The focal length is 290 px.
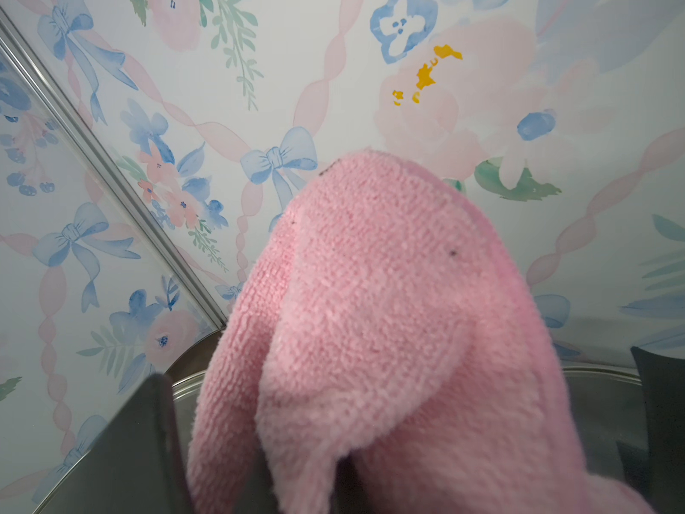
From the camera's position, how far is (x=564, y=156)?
0.338 m

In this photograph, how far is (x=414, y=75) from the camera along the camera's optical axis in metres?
0.331

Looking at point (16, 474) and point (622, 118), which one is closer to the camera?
point (622, 118)

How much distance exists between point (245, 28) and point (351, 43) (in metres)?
0.142

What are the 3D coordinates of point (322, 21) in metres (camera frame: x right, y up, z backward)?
(-0.025, 0.250, -0.326)

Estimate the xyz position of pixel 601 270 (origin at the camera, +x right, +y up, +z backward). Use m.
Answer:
(0.317, -0.016, -0.398)

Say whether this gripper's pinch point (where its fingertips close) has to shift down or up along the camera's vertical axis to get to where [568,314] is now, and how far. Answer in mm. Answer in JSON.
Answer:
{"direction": "down", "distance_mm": 25}

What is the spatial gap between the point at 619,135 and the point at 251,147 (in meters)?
0.441

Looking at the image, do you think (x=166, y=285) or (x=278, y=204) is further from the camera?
(x=166, y=285)

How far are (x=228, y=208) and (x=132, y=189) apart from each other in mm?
265

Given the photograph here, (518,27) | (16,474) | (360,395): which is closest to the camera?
(360,395)

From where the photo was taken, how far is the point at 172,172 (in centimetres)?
53.7

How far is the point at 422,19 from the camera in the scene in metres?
0.301

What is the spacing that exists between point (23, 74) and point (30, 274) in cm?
34.4

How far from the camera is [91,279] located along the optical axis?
54.1cm

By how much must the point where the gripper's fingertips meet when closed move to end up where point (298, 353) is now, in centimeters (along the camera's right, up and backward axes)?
(-0.1, 2.8, 2.1)

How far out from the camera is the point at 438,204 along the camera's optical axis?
77 millimetres

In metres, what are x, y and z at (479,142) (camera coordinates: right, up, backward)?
(0.155, 0.123, -0.353)

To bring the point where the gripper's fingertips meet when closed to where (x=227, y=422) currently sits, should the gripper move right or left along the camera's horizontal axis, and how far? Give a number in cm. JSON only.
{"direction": "left", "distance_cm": 2.4}

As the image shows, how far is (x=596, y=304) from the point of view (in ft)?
1.397

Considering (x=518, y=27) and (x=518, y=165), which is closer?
(x=518, y=27)

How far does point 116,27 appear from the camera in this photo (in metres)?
0.400

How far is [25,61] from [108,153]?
0.180 meters

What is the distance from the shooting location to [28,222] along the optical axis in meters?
0.459

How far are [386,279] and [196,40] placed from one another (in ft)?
1.549

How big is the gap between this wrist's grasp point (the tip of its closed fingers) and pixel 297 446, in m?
0.031

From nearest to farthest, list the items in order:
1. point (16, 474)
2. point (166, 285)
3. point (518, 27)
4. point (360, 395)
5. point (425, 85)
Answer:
point (360, 395)
point (518, 27)
point (425, 85)
point (16, 474)
point (166, 285)
